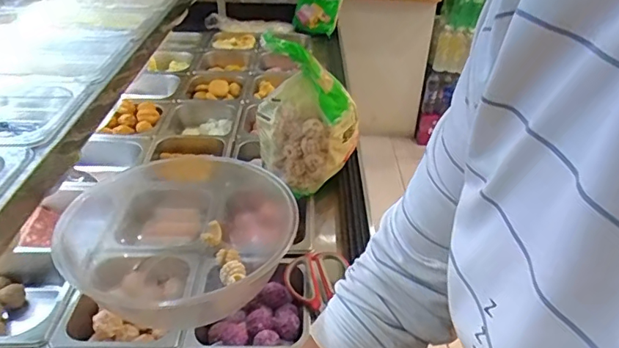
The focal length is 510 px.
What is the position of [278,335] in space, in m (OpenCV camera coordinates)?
(-0.040, 0.205, 0.645)

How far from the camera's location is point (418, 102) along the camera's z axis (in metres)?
2.559

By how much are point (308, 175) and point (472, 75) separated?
55.8 cm

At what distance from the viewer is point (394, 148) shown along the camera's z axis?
2.432 meters

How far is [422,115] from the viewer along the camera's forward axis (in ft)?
8.459

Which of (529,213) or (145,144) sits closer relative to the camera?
(529,213)

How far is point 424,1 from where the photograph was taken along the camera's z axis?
2.326 m

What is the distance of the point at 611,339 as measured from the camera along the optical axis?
0.678ft

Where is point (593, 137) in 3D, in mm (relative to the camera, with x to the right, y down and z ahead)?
(124, -16, 221)

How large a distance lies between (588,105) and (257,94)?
3.433ft

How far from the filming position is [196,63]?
4.451ft

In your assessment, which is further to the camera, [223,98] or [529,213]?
[223,98]

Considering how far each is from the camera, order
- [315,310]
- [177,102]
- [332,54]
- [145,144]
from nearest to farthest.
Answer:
1. [315,310]
2. [145,144]
3. [177,102]
4. [332,54]

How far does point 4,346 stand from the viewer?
2.005ft

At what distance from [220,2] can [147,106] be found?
60.8 cm

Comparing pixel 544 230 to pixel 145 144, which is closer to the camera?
pixel 544 230

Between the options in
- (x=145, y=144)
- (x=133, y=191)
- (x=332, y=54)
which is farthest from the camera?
(x=332, y=54)

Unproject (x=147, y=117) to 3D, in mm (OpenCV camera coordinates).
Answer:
(-354, -123, 1112)

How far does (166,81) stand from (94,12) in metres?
0.270

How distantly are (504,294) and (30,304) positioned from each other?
2.415 ft

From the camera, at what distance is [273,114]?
814 mm

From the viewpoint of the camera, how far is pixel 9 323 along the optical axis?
70.7 cm

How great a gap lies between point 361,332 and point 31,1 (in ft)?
3.376
